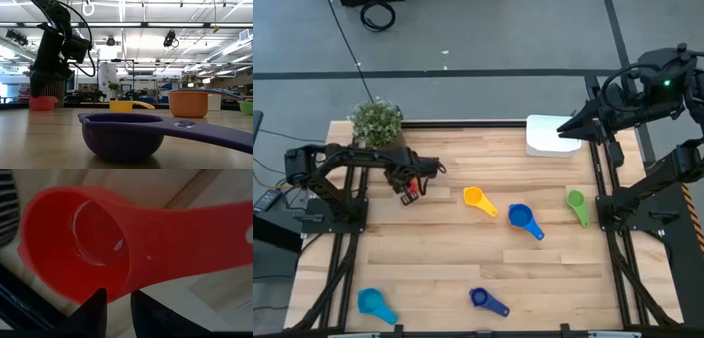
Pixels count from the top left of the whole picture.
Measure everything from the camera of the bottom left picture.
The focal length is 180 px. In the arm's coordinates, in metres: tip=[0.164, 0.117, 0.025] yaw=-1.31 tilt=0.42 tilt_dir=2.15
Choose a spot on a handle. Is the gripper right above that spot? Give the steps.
Handle: at (235, 229)
Going straight down, the gripper lands at: (139, 268)
Error right in the picture: about 0.055 m
Error up in the picture: about 0.040 m
Picture right, in the arm's axes = (cos(yaw), sin(yaw)) = (cos(-1.31), sin(-1.31)) = (0.258, -0.966)
Picture up, in the arm's axes = (-sin(yaw), cos(yaw)) = (0.966, 0.258)
Move = error right * picture right + error up * picture up = 0.055 * (0.258, -0.966) + 0.040 * (0.966, 0.258) = (0.053, -0.043) m
New position = tip + move = (0.164, 0.117) + (0.053, -0.043) = (0.217, 0.074) m
Distance to move = sqrt(0.053^2 + (-0.043)^2) = 0.068 m
Lined up (within 0.02 m)? 0.068 >= 0.02, so no
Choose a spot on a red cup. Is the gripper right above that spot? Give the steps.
Red cup: at (88, 250)
Going straight down, the gripper lands at: (139, 268)
Error right in the picture: about -0.042 m
Error up in the picture: about 0.013 m
Picture right, in the arm's axes = (cos(yaw), sin(yaw)) = (cos(-1.31), sin(-1.31)) = (0.258, -0.966)
Picture up, in the arm's axes = (-sin(yaw), cos(yaw)) = (0.966, 0.258)
Move = error right * picture right + error up * picture up = -0.042 * (0.258, -0.966) + 0.013 * (0.966, 0.258) = (0.002, 0.044) m
New position = tip + move = (0.164, 0.117) + (0.002, 0.044) = (0.166, 0.161) m
Distance to move = sqrt(0.002^2 + 0.044^2) = 0.044 m
Lined up (within 0.02 m)? 0.044 >= 0.02, so no
